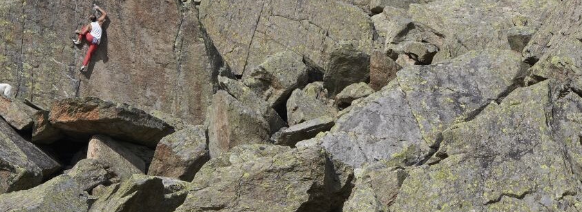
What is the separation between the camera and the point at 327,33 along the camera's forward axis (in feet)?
118

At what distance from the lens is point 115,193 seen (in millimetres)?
22845

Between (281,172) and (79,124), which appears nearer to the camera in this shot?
(281,172)

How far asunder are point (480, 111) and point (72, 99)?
36.4 ft

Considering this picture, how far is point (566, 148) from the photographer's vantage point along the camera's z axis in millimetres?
22364

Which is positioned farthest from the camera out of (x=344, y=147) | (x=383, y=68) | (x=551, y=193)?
(x=383, y=68)

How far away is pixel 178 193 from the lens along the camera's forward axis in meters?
23.4

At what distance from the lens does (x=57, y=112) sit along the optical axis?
1076 inches

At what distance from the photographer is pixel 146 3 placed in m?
32.0

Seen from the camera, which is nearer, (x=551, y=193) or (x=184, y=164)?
(x=551, y=193)

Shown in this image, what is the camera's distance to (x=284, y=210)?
21.6 meters

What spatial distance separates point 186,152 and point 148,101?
5352 mm

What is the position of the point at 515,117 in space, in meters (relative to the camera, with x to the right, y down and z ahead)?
(5.23, 0.27, 22.87)

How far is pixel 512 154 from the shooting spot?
72.1 feet

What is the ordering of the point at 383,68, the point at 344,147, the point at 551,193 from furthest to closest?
the point at 383,68, the point at 344,147, the point at 551,193

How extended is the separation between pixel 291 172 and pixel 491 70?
806 centimetres

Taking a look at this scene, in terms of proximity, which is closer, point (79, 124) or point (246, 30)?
point (79, 124)

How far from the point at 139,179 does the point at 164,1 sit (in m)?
11.1

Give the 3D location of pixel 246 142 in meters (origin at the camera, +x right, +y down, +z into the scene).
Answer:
(-1.26, 1.03, 27.67)

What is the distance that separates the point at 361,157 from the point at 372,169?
3.69 ft

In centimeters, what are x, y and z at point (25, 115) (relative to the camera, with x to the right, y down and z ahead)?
(-771, 28, 2849)

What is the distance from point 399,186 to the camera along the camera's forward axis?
73.3 feet

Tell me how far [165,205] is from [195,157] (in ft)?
11.6
